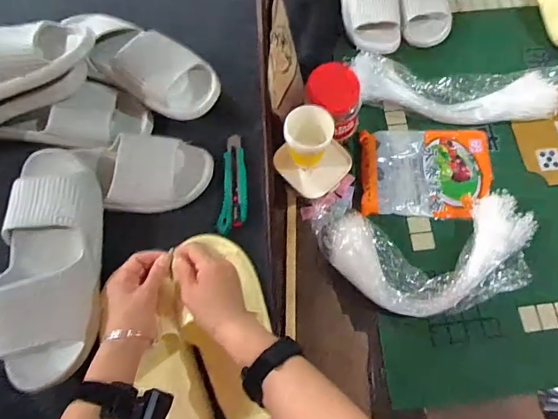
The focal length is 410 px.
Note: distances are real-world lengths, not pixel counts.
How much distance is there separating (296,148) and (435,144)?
292 millimetres

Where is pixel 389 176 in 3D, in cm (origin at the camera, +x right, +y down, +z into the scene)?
(19.9, -6.0, 71.9)

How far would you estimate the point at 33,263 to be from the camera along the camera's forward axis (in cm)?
53.7

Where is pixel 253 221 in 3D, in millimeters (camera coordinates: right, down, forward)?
(-36, 16, 612)

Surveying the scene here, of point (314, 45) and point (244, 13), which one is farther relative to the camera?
point (244, 13)

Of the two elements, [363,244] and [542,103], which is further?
[542,103]

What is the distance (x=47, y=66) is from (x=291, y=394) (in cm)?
50.2

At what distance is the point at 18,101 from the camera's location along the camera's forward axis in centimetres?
60.5

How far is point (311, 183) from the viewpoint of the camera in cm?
68.3

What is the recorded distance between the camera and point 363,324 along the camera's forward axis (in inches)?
25.52

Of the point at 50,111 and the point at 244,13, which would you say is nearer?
the point at 50,111

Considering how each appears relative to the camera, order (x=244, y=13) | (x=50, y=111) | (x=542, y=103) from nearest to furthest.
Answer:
(x=50, y=111)
(x=542, y=103)
(x=244, y=13)

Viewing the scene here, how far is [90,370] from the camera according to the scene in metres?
0.455

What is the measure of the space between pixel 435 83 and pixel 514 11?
1.005 ft

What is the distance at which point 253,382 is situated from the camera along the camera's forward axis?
16.49 inches

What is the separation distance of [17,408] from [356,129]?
657 mm

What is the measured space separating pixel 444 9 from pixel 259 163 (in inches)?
20.77

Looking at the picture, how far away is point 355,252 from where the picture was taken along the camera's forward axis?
2.089ft

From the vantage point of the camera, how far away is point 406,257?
68.8 cm

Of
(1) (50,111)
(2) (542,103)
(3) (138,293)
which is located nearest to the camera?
(3) (138,293)

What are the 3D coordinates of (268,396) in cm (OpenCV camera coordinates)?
(-0.8, 17.9, 40.7)

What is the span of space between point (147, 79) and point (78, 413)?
41.3 cm

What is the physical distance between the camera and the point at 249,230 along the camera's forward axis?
606 millimetres
